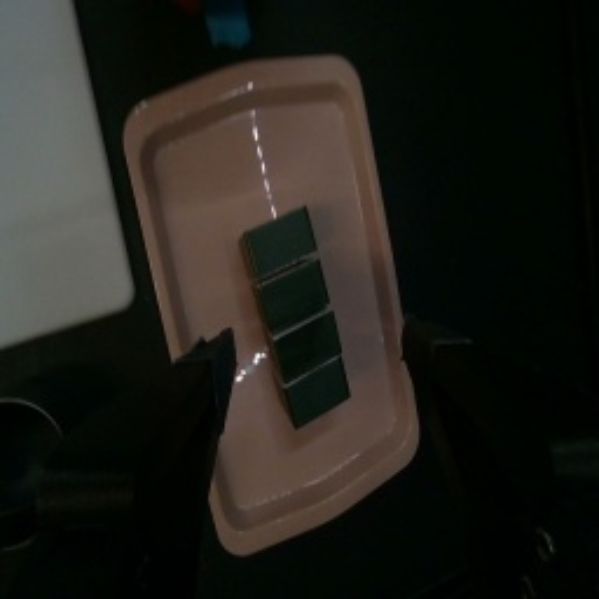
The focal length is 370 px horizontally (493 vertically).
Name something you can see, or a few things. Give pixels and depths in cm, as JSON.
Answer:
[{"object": "sushi roll", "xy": [300, 317], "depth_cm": 20.8}, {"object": "pink plate", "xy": [188, 167], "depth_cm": 21.8}]

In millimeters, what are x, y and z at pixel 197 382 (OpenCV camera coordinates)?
(-29, 17, 103)

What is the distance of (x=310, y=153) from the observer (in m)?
0.238

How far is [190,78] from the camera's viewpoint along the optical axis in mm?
214

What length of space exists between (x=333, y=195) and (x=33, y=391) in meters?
0.193

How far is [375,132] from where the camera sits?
250 millimetres

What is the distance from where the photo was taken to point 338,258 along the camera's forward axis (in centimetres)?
24.8

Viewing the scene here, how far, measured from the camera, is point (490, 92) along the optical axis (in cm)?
27.3

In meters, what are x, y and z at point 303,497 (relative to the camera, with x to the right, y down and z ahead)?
(0.001, 0.100, 0.248)

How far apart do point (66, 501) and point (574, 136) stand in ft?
1.238

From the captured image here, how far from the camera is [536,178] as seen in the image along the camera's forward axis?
0.954 ft

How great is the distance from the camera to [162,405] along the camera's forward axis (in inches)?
3.55

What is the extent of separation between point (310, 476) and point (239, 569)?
6.6cm

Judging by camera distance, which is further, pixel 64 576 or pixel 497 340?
pixel 497 340

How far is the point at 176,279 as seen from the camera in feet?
0.722

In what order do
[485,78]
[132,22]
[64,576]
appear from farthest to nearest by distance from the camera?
[485,78] > [132,22] > [64,576]

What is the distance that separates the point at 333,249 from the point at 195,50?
4.87 inches

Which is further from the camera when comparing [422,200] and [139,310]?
[422,200]
